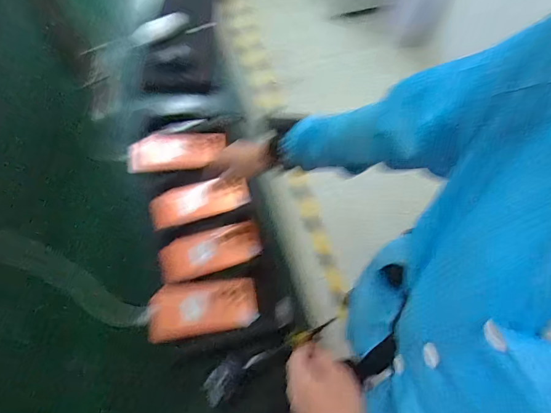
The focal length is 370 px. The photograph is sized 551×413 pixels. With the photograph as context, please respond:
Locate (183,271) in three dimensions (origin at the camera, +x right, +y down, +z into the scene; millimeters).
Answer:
(-172, 120, 690)

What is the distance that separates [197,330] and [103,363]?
154 millimetres

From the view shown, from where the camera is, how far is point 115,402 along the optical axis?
590 mm

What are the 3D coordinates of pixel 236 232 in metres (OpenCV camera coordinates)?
(-0.077, 0.051, 0.733)

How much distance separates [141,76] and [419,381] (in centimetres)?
92.5

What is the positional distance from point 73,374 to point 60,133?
0.449 metres

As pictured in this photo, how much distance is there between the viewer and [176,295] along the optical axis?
66.1cm

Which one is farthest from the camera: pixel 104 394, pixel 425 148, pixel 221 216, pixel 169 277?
pixel 221 216

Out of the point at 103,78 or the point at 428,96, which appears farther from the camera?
the point at 103,78

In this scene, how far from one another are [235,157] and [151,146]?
0.267 meters

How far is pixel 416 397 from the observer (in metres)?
0.379

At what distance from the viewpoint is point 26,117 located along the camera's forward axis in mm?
682

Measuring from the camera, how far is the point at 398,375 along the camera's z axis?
1.465ft

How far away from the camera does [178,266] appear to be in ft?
2.267

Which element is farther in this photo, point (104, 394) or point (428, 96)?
point (104, 394)

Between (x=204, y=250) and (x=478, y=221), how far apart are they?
474 millimetres

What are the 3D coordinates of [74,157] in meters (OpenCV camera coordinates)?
(-0.409, -0.099, 0.741)

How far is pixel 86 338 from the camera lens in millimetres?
585

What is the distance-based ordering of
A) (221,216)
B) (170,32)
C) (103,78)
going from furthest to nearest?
(170,32), (103,78), (221,216)

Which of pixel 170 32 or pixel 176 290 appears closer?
pixel 176 290

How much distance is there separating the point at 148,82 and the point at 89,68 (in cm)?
14.2

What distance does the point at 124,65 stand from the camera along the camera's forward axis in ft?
3.081

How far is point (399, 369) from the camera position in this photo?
0.444m
